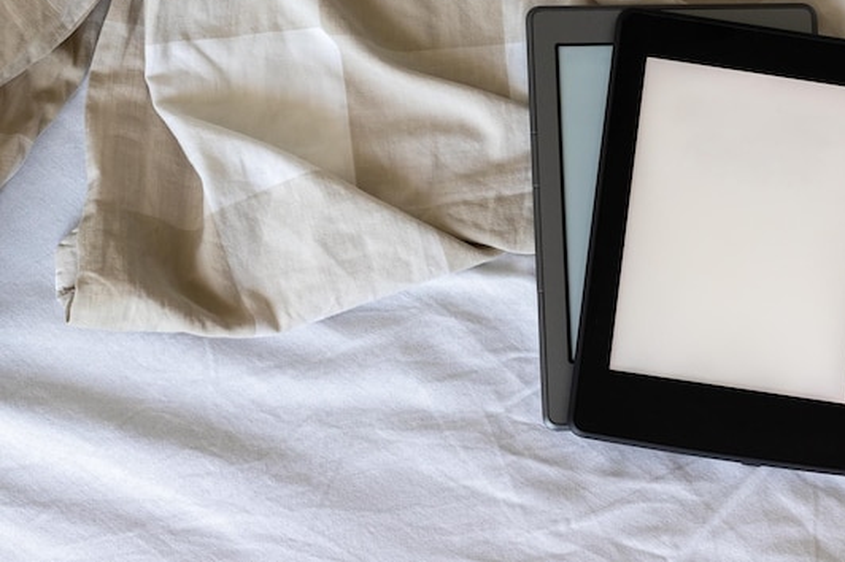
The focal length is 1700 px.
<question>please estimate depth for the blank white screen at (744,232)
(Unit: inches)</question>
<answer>approximately 26.3 in</answer>
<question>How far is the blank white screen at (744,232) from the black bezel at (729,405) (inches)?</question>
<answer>approximately 2.7 in</answer>
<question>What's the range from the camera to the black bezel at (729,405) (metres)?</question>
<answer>approximately 0.661 m</answer>
